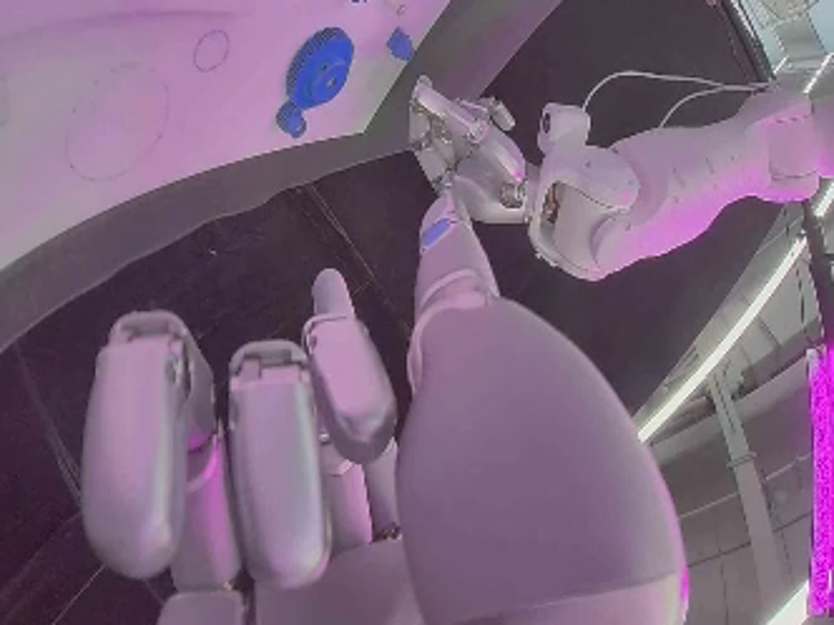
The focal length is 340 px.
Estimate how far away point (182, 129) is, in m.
0.17
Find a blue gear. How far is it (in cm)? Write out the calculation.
Position in the image: (317, 71)
Endpoints: (301, 107), (340, 28)
Apparent size = √((340 − 301)² + (107 − 28)²) = 88 px
Physical size ≈ 5.9 cm
Depth = focal length × physical size / apparent size = 340 × 5.9 / 88 = 22.8 cm
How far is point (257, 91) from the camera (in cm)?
20.4
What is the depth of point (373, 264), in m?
0.93
